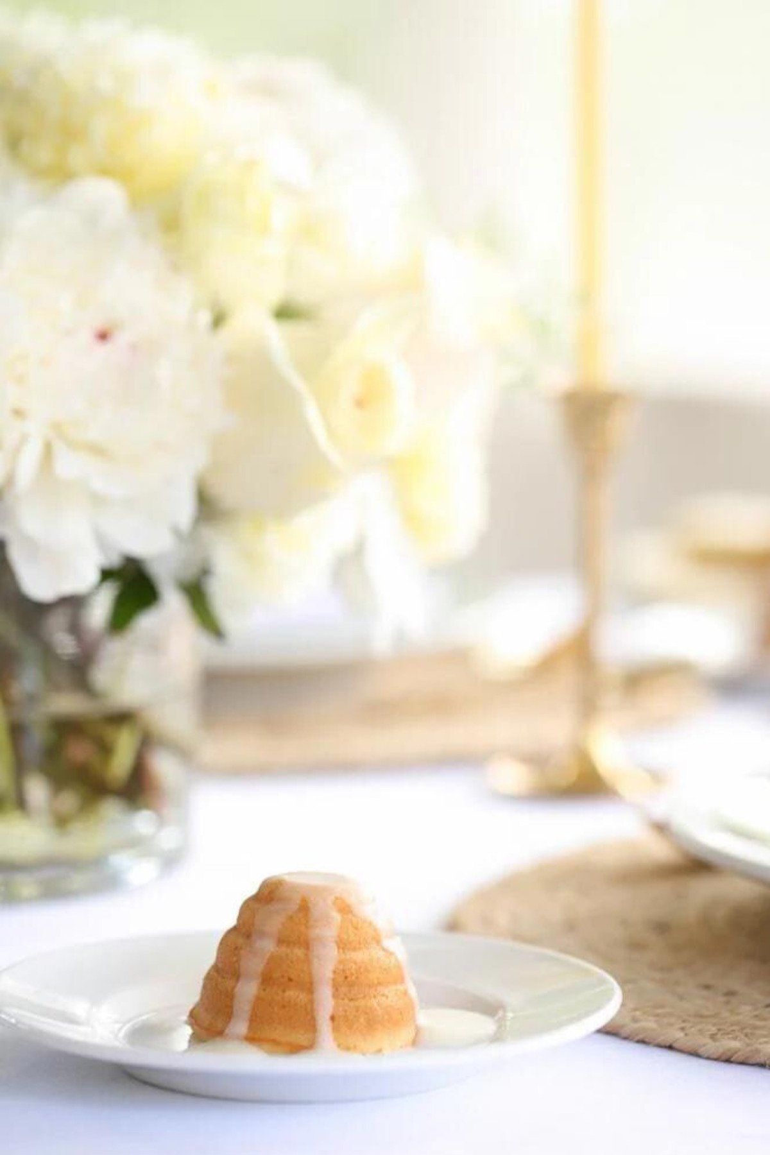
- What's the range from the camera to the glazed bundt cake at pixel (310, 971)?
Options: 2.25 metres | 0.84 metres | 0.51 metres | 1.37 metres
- 0.84 metres
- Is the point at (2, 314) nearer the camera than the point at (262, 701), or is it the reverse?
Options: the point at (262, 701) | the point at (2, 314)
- the point at (2, 314)
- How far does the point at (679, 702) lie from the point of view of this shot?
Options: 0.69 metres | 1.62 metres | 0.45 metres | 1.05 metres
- 1.62 metres
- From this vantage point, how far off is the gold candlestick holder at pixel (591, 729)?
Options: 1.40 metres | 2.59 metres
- 1.40 metres
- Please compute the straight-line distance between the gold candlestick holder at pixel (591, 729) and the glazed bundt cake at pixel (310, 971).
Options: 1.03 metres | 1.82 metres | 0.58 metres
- 0.58 metres
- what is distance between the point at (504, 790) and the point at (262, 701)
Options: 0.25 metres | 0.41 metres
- 0.25 metres
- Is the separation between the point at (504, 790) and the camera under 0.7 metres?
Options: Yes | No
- No
